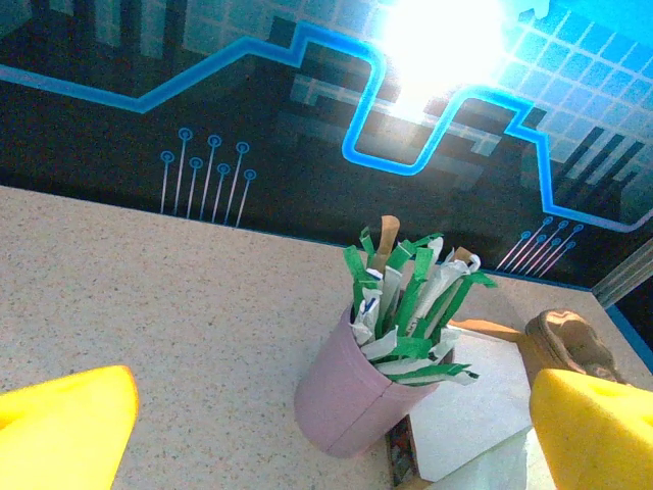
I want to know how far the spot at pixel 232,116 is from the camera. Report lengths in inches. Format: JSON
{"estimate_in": 19.6}
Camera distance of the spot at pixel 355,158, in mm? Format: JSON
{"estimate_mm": 563}
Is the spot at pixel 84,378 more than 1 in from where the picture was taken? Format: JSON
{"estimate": true}
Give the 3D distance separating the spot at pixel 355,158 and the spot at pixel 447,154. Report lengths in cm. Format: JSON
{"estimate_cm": 13.6}
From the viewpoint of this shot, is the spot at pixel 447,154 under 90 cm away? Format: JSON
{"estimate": true}
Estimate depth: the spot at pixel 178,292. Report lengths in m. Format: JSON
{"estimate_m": 0.482}
